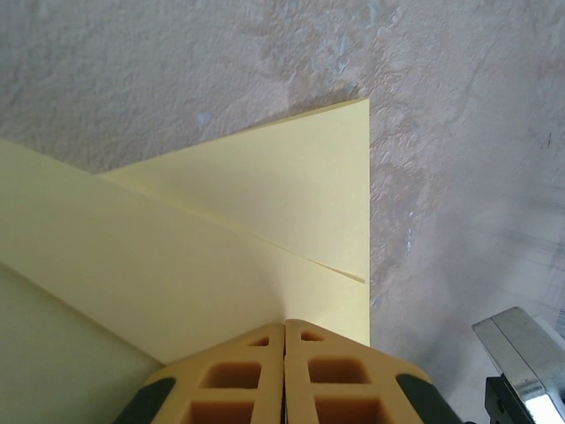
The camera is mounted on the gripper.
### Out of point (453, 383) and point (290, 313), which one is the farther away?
Point (453, 383).

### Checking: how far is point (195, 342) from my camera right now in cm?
7.4 cm.

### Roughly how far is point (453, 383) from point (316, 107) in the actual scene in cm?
22.9 cm.

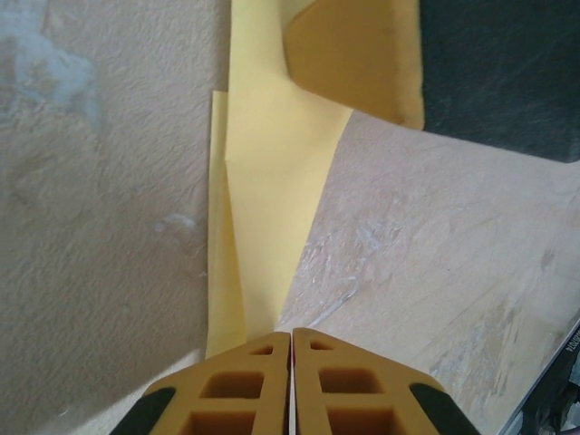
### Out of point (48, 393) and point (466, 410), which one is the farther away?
Point (466, 410).

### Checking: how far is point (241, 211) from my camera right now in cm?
9.7 cm.

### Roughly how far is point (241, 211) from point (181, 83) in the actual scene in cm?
3.5 cm.

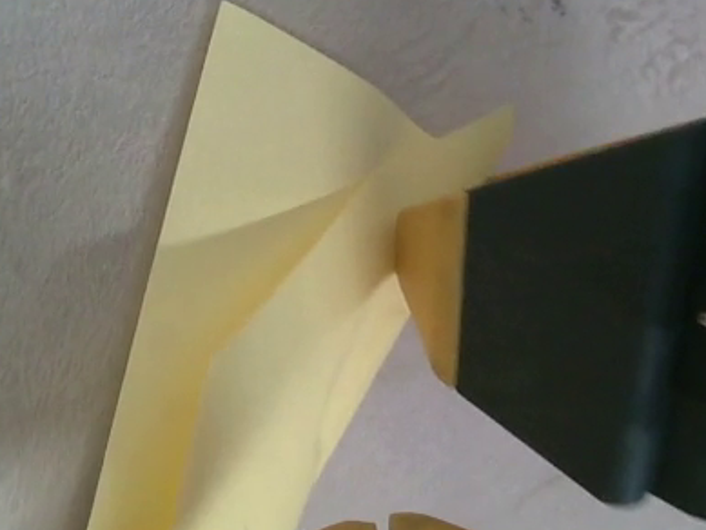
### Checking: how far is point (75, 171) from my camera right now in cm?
11.2 cm.

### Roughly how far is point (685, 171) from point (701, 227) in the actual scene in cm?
1.0 cm.

